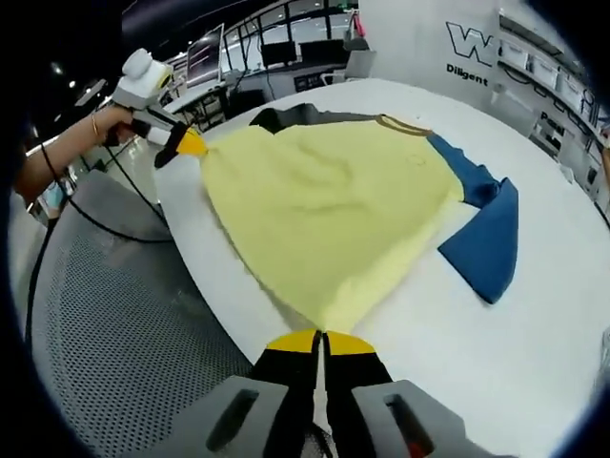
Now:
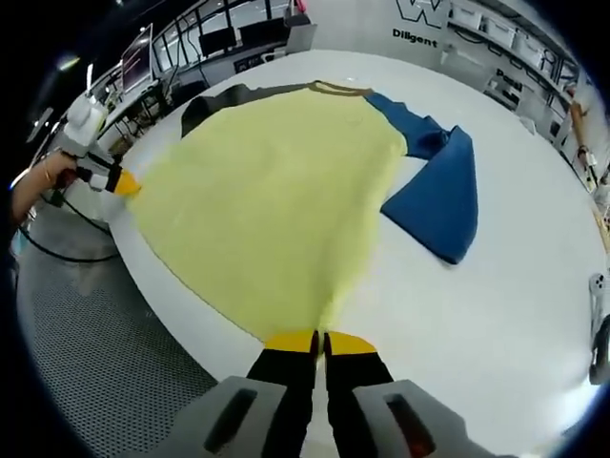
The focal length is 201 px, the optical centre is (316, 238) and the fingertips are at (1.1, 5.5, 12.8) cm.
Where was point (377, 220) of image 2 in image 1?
[431, 253]
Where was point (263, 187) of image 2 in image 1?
[331, 201]
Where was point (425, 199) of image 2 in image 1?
[474, 244]
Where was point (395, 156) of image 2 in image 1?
[452, 200]
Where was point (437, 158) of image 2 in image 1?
[488, 208]
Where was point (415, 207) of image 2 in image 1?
[465, 249]
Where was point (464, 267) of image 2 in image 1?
[499, 308]
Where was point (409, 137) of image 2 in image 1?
[466, 185]
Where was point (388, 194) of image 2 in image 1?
[443, 233]
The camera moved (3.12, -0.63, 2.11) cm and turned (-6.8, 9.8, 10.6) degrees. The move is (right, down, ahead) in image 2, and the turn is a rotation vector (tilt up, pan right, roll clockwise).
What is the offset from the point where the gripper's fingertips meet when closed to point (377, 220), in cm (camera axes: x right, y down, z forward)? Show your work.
In image 1: (431, 253)
Lens distortion: too large to triangulate
Depth by eye ≈ 17.0 cm
Right of the camera = (x - centre x) × depth / focal length = (377 - 316) × 17.0 / 201 = 5.2 cm
Down from the camera = (y - centre y) × depth / focal length = (220 - 238) × 17.0 / 201 = -1.5 cm
Offset = (right, down, depth) - fingertips = (5.2, -1.5, 17.0) - (1.1, 5.5, 12.8) = (4.1, -7.0, 4.2) cm
Between the fingers? no
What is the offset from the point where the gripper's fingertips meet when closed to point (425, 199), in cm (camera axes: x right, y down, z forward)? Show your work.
In image 1: (474, 244)
Lens distortion: too large to triangulate
Depth by eye ≈ 17.9 cm
Right of the camera ≈ 10.9 cm
Down from the camera ≈ -3.9 cm
Offset = (right, down, depth) - fingertips = (10.9, -3.9, 17.9) - (1.1, 5.5, 12.8) = (9.8, -9.4, 5.1) cm
Between the fingers? no
